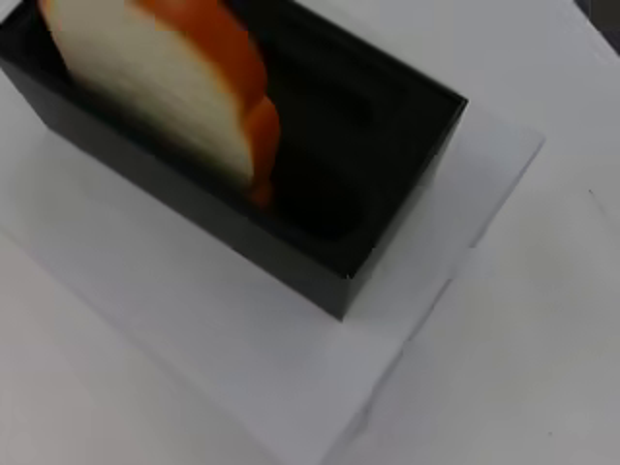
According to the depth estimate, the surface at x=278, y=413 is 29.0 centimetres from the camera.
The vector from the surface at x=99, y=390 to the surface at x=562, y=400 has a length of 24.6 centimetres.
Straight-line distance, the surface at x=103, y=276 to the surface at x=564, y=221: 26.4 centimetres.
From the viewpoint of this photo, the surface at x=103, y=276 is 31.3 centimetres away.
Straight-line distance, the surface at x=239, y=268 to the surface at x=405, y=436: 12.5 centimetres.
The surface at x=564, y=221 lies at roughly 35.1 centimetres from the camera.
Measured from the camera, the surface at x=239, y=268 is 31.5 centimetres away.
